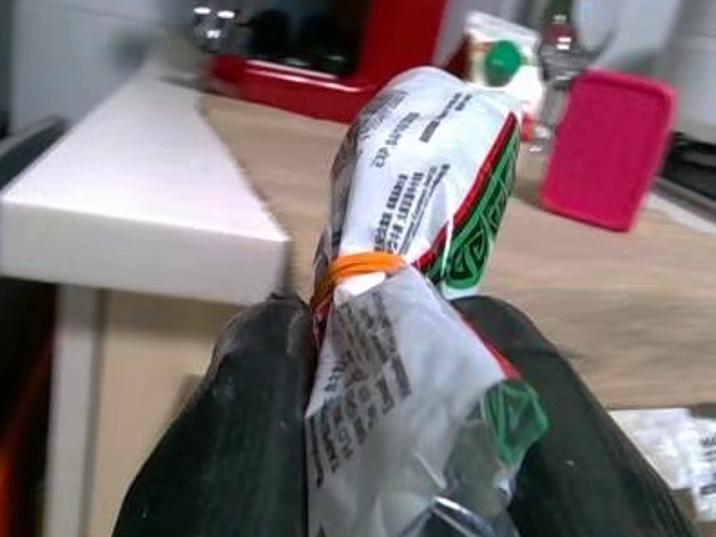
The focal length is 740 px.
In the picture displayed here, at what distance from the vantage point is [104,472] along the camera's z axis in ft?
1.231

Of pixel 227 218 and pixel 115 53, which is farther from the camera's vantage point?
pixel 115 53

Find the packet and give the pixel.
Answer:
(412, 309)

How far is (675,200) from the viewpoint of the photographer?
25.93 inches

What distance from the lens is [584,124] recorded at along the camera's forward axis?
470mm

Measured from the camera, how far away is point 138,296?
33.7cm

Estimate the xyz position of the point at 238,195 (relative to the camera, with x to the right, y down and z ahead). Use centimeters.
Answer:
(-6.3, -3.8, 38.5)

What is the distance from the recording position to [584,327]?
0.360m

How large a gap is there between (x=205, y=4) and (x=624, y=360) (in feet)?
1.600

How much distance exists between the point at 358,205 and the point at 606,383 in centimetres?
30.9

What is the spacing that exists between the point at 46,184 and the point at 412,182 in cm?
29.0

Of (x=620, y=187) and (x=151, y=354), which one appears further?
(x=620, y=187)

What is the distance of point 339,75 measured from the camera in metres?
0.673

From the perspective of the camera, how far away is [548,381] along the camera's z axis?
0.232ft

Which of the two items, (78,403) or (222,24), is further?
(222,24)

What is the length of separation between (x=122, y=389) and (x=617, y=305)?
244 millimetres

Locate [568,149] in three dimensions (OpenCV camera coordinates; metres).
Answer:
(0.133, -0.075, 0.476)

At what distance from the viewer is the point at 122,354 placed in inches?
13.78
